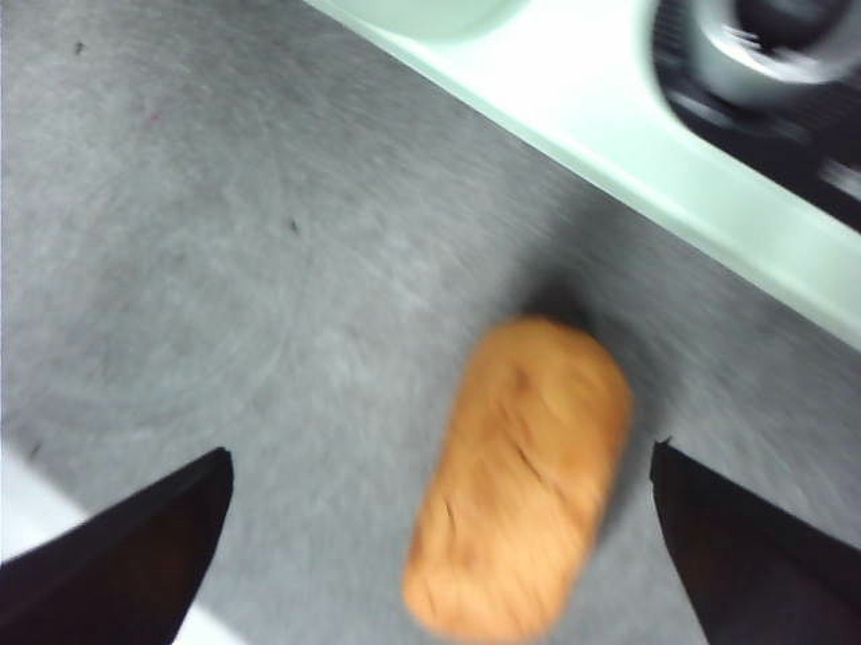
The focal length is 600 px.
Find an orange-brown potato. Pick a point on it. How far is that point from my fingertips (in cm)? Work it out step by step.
Where the fingertips would meet: pixel (446, 466), depth: about 12.3 cm
Orange-brown potato: pixel (518, 489), depth: about 15.6 cm
Forward = object depth - fingertip depth = 15.6 - 12.3 = 3.3 cm
Right of the fingertips: about 1.9 cm
Down from the fingertips: about 1.4 cm
Straight-line distance = sqrt(forward^2 + right^2 + down^2) = sqrt(3.3^2 + 1.9^2 + 1.4^2) = 4.1 cm
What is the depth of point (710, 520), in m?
0.098
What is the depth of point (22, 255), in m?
0.242
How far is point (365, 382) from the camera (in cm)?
21.4
